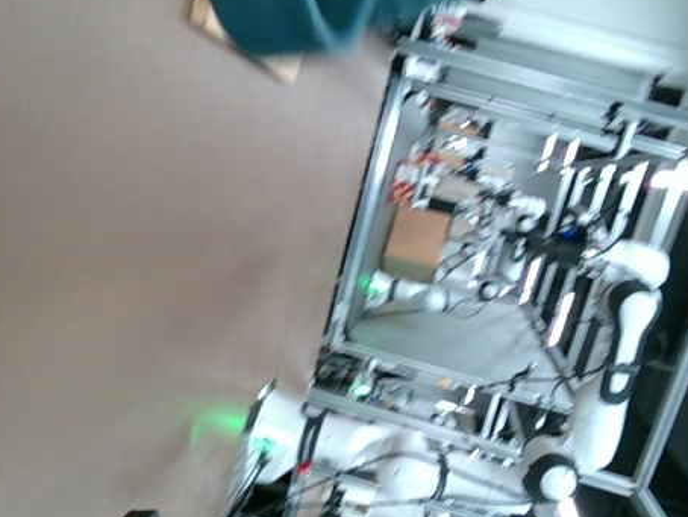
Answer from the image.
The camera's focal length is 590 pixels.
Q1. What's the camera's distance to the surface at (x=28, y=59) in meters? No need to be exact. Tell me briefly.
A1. About 0.39 m from the camera.

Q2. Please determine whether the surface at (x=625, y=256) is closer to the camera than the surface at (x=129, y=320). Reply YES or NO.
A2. NO

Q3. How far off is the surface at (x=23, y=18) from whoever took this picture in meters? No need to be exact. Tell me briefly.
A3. 0.38 m, roughly.

